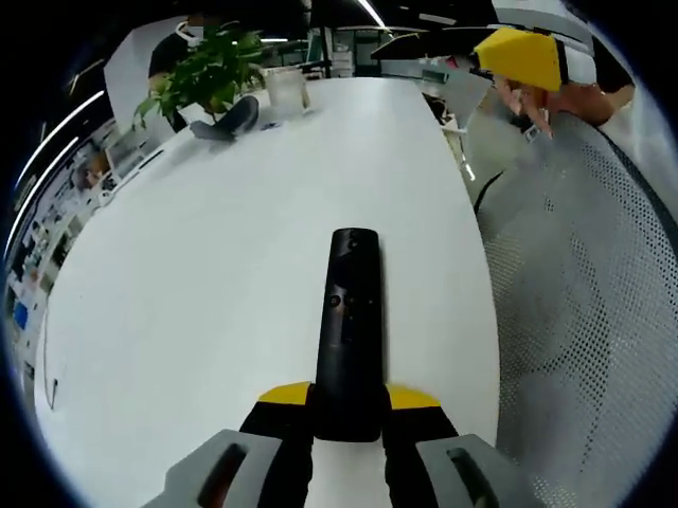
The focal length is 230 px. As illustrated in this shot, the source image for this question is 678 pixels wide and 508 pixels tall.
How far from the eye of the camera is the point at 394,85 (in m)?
0.731

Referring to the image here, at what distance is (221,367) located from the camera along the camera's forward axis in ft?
0.436

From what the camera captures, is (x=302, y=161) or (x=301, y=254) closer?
(x=301, y=254)

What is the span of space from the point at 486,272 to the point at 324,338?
0.144 meters

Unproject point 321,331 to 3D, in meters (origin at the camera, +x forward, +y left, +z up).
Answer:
(0.128, 0.017, -0.035)

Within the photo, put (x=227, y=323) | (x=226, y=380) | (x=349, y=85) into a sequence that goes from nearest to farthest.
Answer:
(x=226, y=380)
(x=227, y=323)
(x=349, y=85)

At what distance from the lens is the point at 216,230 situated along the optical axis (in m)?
0.216

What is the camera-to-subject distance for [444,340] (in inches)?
5.44

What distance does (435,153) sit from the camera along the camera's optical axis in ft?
0.946

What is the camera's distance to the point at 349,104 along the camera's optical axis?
479 millimetres

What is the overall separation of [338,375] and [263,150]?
370 millimetres

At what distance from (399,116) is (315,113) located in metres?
0.200

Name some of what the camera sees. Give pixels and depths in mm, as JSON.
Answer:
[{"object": "broad white table", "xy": [212, 286], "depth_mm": 173}, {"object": "long black plastic remote control", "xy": [346, 339], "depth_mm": 117}]

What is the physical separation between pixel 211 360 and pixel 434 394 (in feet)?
0.521

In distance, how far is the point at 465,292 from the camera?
157 mm

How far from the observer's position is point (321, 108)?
1.529ft

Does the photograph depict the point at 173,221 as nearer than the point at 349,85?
Yes

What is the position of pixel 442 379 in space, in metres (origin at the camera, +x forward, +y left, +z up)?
(0.123, -0.058, -0.069)
